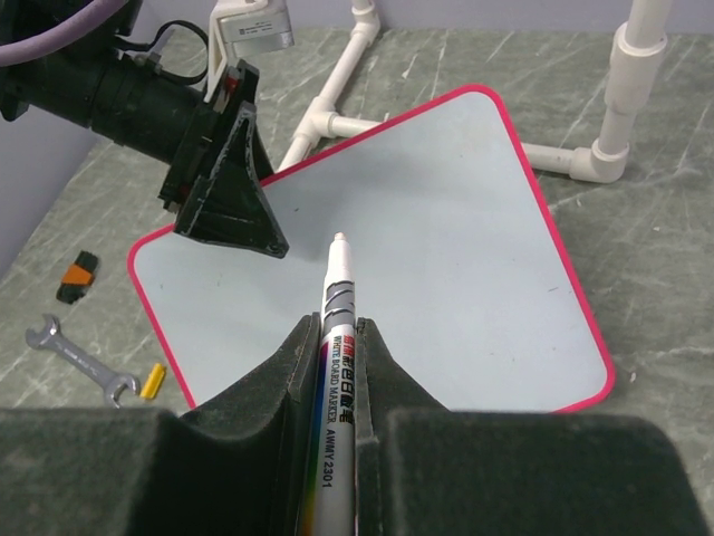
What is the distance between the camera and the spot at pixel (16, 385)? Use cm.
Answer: Looks like 63.0 centimetres.
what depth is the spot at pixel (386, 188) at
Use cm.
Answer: The depth is 39.7 centimetres.
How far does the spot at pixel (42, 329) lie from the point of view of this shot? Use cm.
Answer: That's 65.4 centimetres.
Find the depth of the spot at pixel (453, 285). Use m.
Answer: The camera is 0.395 metres from the spot at pixel (453, 285).
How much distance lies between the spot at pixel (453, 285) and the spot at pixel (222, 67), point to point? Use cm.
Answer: The distance is about 23.4 centimetres.
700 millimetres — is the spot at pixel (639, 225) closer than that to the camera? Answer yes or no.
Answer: Yes.
